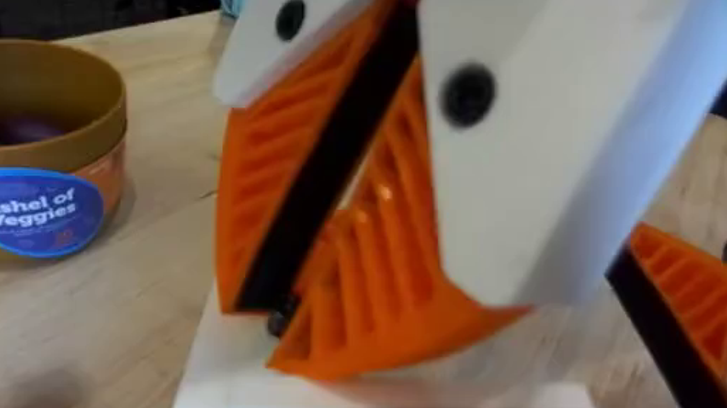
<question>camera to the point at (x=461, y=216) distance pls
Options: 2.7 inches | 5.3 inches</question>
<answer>2.7 inches</answer>
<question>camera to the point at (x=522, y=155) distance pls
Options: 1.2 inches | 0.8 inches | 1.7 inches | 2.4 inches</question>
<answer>2.4 inches</answer>
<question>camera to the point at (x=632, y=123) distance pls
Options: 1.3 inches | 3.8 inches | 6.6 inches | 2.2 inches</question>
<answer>2.2 inches</answer>
